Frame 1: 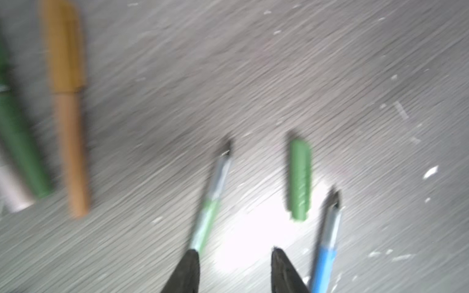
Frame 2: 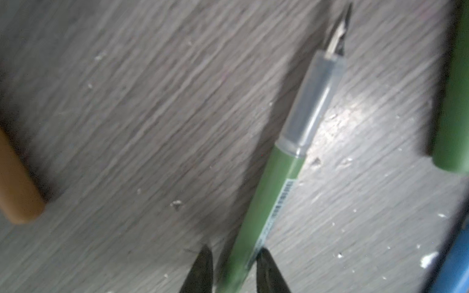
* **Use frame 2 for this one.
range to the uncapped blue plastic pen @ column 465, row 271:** 0.101 meters
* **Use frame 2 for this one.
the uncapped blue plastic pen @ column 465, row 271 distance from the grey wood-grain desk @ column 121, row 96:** 0.170 meters
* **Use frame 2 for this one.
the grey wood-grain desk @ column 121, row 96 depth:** 0.068 meters
